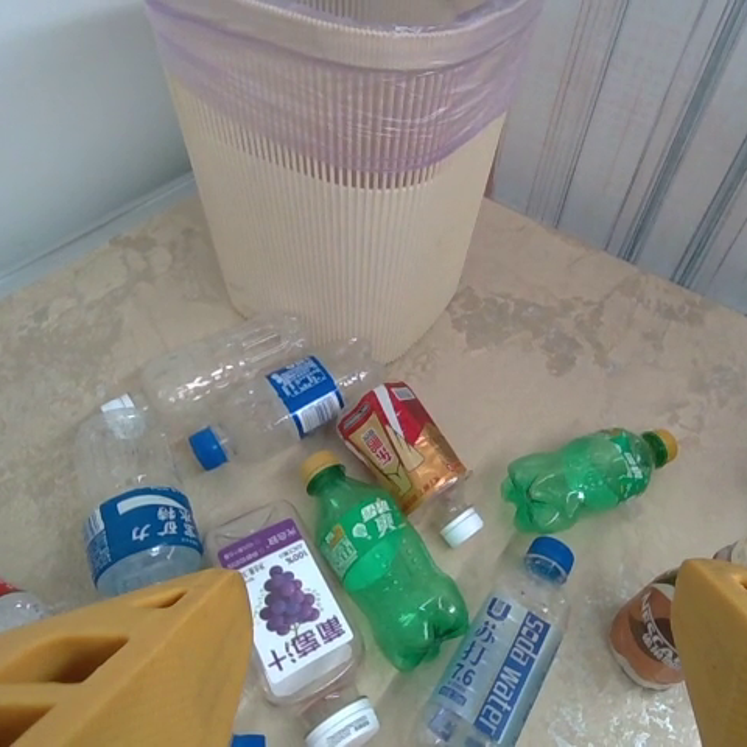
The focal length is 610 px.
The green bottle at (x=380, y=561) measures 5.9 cm across.
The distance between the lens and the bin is 40.6 cm.
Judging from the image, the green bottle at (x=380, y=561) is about 15.6 cm long.
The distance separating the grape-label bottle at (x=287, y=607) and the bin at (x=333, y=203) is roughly 26.1 cm.
